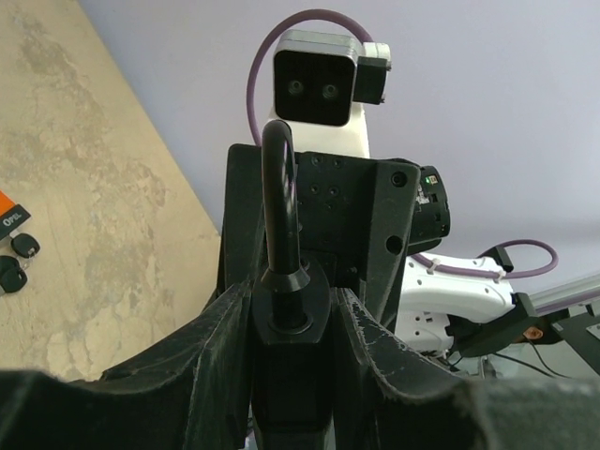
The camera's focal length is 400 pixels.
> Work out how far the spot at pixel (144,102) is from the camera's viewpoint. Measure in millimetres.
The spot at pixel (144,102) sits about 713 mm away.
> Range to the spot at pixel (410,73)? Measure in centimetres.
Close to 65.2 cm.
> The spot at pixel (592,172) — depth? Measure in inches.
I'd say 26.1 in.
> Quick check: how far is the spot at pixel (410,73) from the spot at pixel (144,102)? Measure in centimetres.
It's about 45.6 cm.
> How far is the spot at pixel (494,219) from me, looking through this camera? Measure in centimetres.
About 72.5 cm.
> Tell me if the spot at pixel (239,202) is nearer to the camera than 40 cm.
yes
